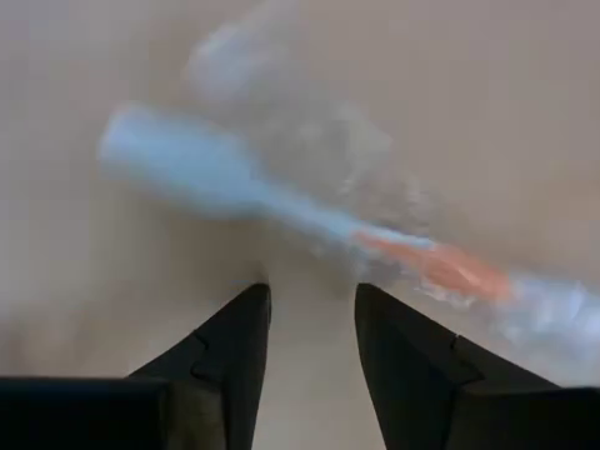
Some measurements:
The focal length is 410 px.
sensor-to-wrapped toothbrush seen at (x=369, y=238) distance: 0.095 m
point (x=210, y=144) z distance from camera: 0.081 m
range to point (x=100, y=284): 0.084 m
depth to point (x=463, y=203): 0.098 m
